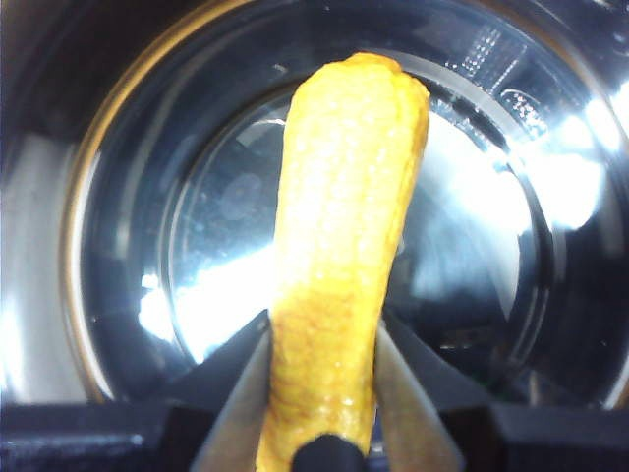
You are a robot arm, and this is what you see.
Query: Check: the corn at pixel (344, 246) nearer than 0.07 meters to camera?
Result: no
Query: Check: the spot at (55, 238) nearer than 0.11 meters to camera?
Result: no
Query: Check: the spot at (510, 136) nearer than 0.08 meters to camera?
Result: no
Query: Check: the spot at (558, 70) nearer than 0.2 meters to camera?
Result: yes
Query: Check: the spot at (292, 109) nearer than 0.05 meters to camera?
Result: no
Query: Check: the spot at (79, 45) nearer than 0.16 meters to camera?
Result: yes
